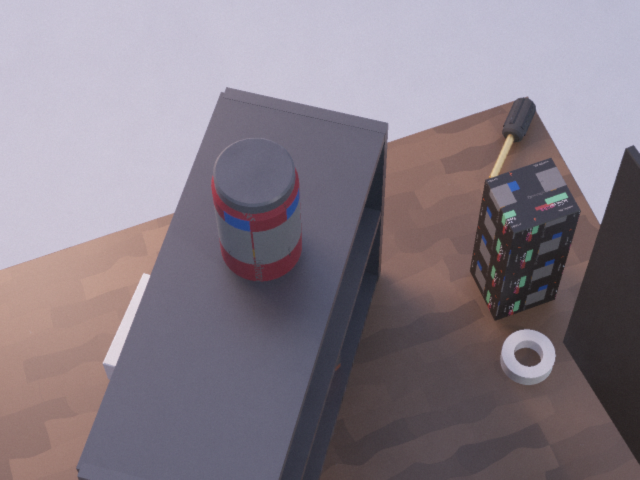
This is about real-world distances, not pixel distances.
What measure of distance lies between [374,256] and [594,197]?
3.359 ft

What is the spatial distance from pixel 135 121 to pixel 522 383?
1240 mm

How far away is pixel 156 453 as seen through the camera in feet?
3.800

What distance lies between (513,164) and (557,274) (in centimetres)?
19.8

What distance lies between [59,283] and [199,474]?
0.496 m

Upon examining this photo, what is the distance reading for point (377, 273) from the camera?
5.116 feet

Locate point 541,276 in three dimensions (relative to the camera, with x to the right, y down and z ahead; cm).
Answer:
(23.9, 3.9, 149.1)

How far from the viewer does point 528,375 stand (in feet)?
4.901

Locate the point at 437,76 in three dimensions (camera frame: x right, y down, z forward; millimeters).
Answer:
(220, -307, 2589)

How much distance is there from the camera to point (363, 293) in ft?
5.095

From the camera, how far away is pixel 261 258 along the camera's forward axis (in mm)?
1195

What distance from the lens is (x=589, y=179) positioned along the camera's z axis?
2.472 metres

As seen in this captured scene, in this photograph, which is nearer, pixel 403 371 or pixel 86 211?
pixel 403 371

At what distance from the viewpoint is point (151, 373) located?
119.5cm

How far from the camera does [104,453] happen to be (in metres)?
1.159

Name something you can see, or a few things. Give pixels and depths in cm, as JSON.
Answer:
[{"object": "jar", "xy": [257, 209], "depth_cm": 112.9}]

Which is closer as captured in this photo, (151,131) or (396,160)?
(396,160)

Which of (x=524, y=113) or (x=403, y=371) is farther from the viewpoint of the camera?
(x=524, y=113)
